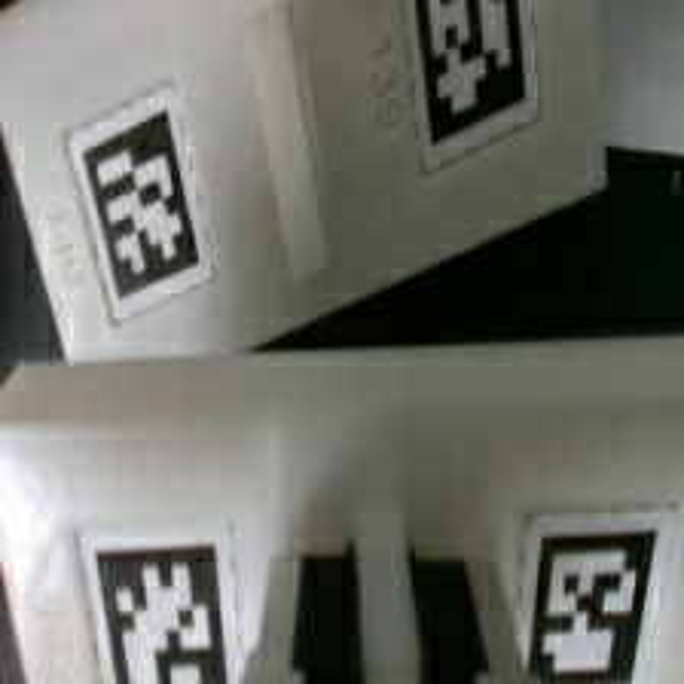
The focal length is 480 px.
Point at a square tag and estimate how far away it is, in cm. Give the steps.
Pixel: (132, 166)
Edges: (89, 216), (196, 189)
Span in the image = √((196 - 89)² + (216 - 189)²) = 110 px
True span ≈ 2.4 cm
Depth = focal length · true span / span in the image = 480 · 2.4 / 110 = 10.5 cm
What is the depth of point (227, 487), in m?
0.07
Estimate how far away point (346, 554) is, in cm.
7.7
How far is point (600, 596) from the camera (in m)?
0.08
